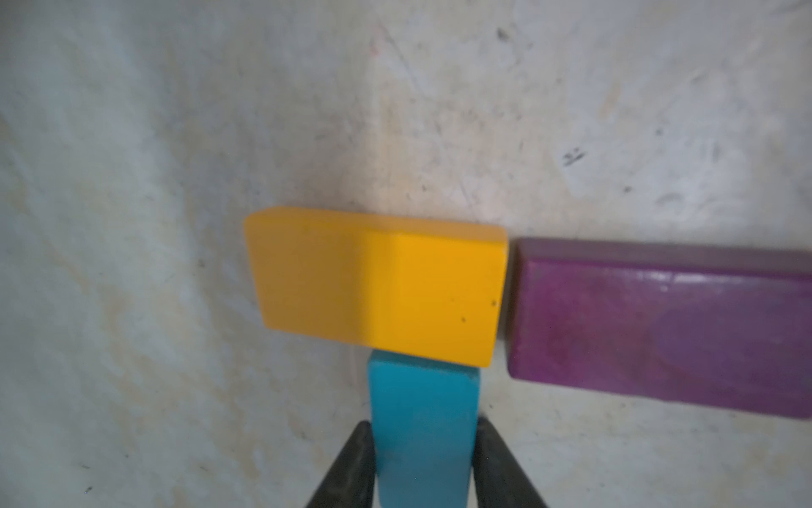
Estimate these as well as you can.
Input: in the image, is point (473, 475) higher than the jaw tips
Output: no
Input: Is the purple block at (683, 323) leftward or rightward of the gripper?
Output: right
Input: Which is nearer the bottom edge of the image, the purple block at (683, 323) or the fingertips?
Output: the fingertips
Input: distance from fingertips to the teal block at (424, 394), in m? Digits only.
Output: 0.032
